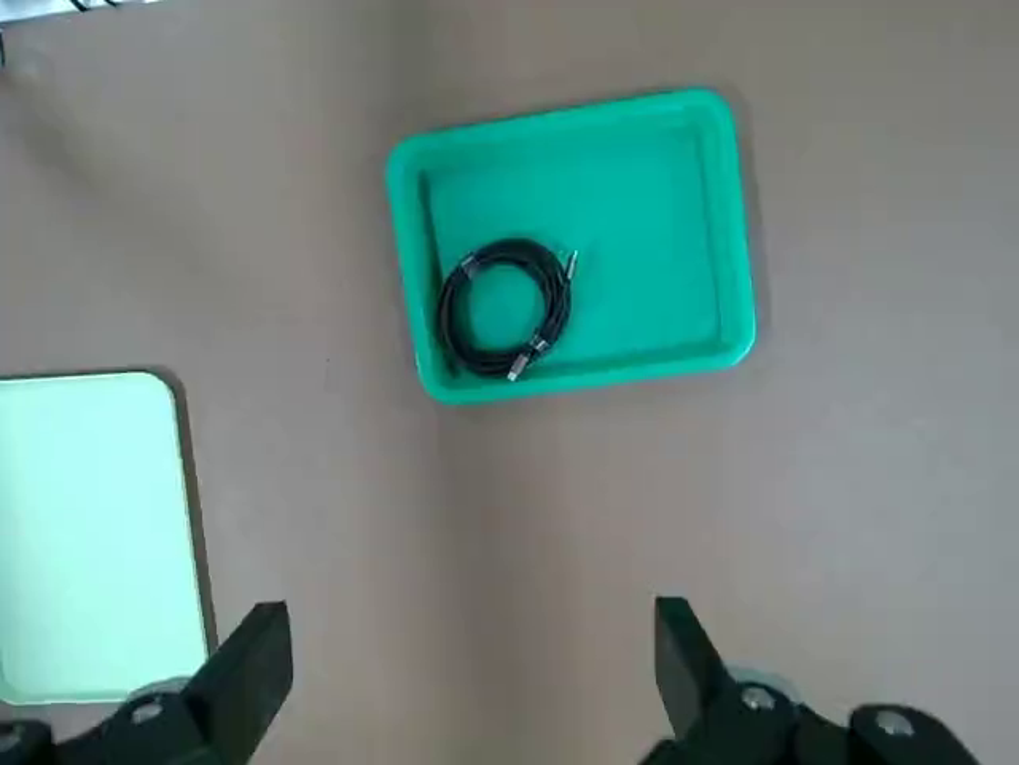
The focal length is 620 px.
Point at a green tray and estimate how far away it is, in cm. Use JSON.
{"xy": [628, 184], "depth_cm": 60.9}
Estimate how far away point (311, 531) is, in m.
0.68
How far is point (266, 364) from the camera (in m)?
0.66
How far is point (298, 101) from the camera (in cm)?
62.4
